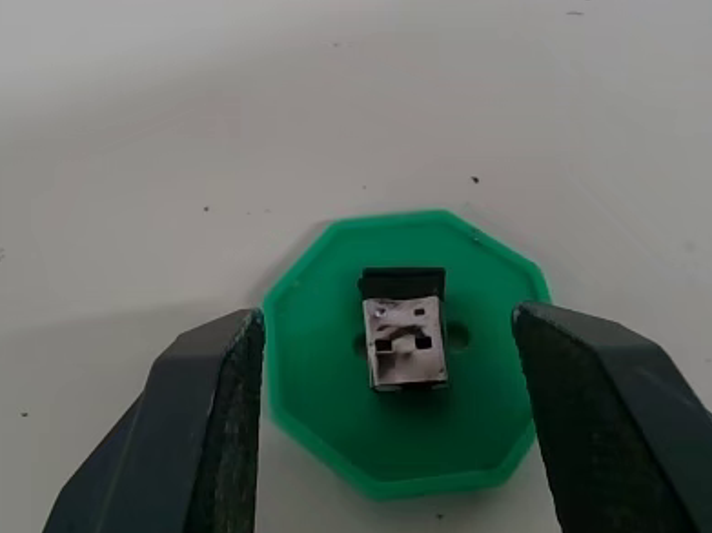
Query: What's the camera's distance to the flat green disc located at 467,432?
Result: 4.4 inches
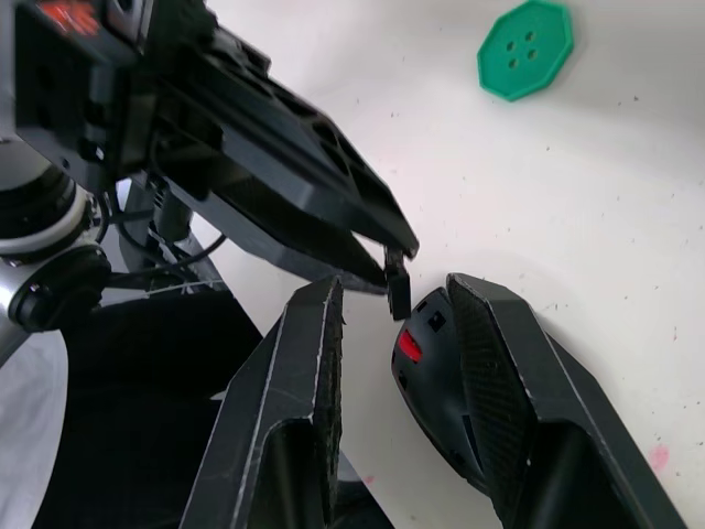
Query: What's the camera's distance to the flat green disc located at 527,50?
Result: 7.8 inches
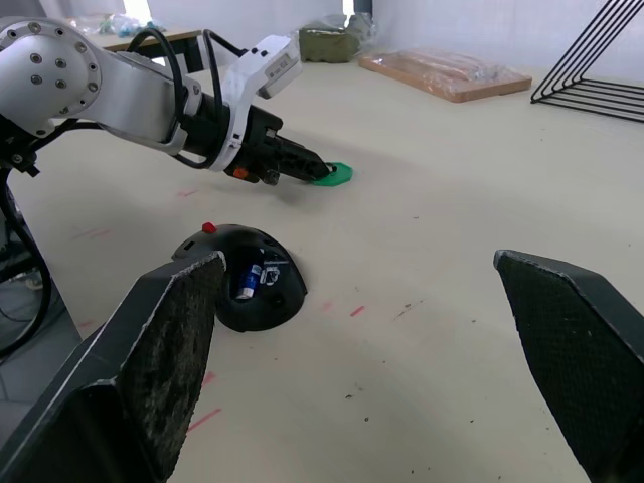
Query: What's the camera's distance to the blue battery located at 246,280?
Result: 9.5 inches
